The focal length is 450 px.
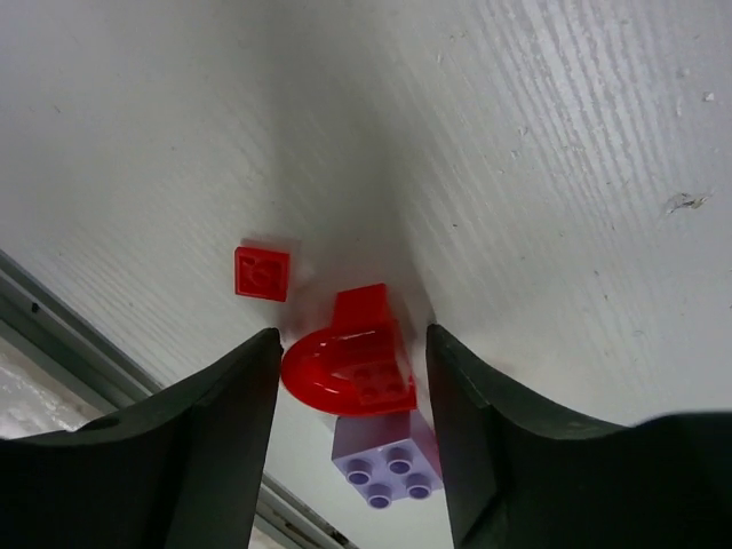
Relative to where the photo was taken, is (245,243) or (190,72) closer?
(190,72)

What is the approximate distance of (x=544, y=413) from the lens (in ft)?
0.253

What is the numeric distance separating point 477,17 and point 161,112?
8.1 cm

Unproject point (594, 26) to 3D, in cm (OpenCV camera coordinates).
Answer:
(5.1, -5.6, 10.0)

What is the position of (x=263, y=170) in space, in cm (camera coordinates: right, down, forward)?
(-2.9, -2.9, 12.3)

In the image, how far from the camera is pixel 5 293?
0.502 ft

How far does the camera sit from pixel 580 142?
0.375 feet

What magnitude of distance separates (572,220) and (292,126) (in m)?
0.081

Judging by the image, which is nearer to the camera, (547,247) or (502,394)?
(502,394)

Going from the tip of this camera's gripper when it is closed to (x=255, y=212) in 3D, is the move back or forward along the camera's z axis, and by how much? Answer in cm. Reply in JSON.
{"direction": "back", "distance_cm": 1.9}

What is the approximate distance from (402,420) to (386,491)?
0.029 m

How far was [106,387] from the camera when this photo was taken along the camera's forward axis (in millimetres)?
176

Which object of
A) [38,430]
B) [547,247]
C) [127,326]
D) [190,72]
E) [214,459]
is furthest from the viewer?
[38,430]

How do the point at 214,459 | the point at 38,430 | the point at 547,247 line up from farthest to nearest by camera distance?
the point at 38,430 > the point at 547,247 > the point at 214,459

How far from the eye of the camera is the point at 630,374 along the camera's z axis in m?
0.156

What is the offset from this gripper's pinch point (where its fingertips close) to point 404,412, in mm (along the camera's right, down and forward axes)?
(18, 29, 12)

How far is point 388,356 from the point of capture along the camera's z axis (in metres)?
0.132

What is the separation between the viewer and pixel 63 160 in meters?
0.125

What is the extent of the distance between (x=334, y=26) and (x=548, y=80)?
0.052m

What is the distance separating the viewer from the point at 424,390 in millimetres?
165

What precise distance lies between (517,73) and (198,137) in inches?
3.25

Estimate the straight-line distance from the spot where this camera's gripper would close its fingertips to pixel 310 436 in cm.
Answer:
6.0

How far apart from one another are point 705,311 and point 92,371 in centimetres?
21.5

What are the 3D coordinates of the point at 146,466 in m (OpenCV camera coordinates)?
(-0.030, 0.026, 0.062)

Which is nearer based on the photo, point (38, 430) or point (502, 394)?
point (502, 394)

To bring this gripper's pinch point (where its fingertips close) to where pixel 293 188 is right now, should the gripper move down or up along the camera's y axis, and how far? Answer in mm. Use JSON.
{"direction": "up", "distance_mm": 44}

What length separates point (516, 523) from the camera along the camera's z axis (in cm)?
6.6
